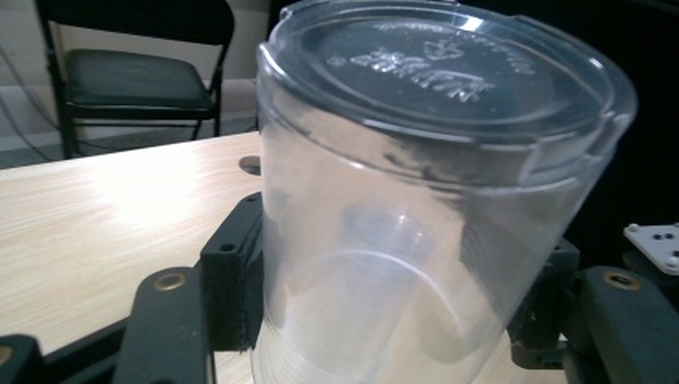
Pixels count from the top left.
Query: For this image, is the camera closer to the point at 250,24 or not, when compared with the point at 245,159?
Result: no
Query: Is the point at 252,26 more in the foreground than the point at 47,130?
Result: no
Query: What's the depth to the point at 135,100? [m]
Result: The depth is 0.97 m.
Query: How far is the point at 250,24 away from the point at 189,45? [m]
Result: roughly 0.31 m
Query: how far behind the point at 42,64, depth-wise, is the point at 189,45? [m]
Result: The point at 189,45 sits 0.30 m further back.
